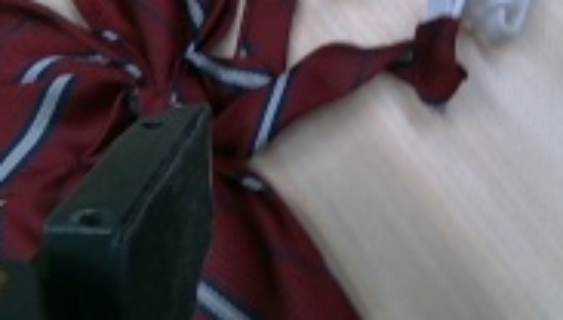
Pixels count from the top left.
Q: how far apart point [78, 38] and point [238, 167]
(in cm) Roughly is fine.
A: 6cm
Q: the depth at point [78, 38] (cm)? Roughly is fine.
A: 18cm
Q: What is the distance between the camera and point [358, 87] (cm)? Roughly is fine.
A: 17cm
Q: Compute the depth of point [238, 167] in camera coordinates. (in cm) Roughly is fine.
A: 17cm
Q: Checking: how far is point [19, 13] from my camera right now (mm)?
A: 184mm
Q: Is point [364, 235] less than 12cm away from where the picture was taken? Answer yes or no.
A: no
